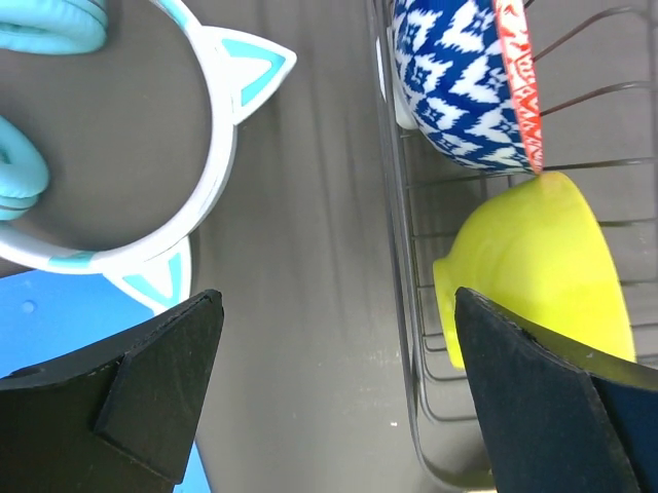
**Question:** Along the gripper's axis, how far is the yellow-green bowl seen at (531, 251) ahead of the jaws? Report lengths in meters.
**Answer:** Roughly 0.012 meters ahead of the tips.

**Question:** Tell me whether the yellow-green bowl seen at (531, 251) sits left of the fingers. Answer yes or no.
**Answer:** No

